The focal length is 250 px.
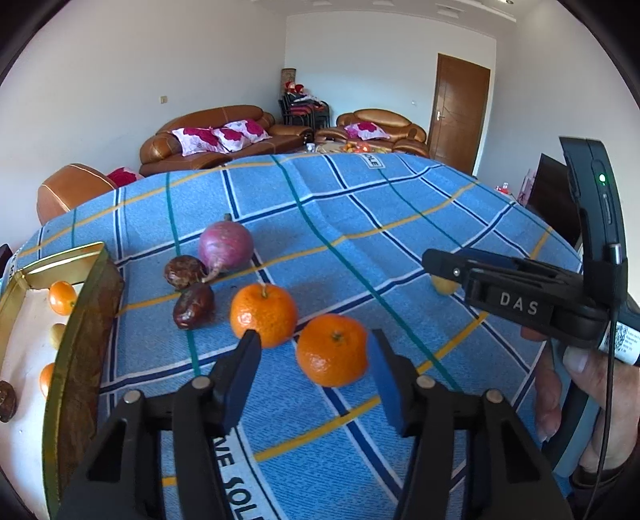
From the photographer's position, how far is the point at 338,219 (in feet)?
0.96

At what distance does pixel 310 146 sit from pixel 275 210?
156.6 centimetres

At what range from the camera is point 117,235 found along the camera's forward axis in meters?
0.23

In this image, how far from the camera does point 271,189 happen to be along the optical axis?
0.29 m

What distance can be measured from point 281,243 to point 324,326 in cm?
14.2

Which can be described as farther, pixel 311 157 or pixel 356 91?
pixel 356 91

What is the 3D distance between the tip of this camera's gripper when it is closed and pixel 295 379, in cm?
4.1

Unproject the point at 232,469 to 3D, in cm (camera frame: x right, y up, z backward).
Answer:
(-4.5, -10.9, -9.8)

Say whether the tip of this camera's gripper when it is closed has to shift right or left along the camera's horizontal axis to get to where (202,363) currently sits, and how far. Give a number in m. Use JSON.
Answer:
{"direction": "left", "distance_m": 0.078}

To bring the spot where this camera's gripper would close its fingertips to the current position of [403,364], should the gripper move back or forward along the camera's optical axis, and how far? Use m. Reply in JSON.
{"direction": "back", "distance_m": 0.046}

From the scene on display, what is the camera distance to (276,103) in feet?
11.03

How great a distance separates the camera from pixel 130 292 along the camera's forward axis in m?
0.20

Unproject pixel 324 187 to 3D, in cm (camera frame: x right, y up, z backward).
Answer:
(1.6, 11.6, -31.7)

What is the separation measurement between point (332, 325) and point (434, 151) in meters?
4.30

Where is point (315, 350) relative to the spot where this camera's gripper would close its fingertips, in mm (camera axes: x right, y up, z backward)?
(2, -8, -3)

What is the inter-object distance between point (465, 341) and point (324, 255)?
158 mm

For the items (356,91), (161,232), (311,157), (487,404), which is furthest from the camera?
(356,91)

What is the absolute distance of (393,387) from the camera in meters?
0.08

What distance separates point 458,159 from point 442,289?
4.29m

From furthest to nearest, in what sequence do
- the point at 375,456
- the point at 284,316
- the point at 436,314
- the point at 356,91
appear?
1. the point at 356,91
2. the point at 436,314
3. the point at 284,316
4. the point at 375,456

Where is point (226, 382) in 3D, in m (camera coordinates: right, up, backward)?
(-0.030, -0.037, -0.074)

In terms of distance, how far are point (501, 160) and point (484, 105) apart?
100.0 centimetres

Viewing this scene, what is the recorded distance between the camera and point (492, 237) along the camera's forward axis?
0.27 m

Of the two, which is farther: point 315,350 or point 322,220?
point 322,220

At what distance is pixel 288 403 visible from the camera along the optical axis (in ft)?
0.45

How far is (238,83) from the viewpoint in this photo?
2.52 meters

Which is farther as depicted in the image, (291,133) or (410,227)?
(291,133)
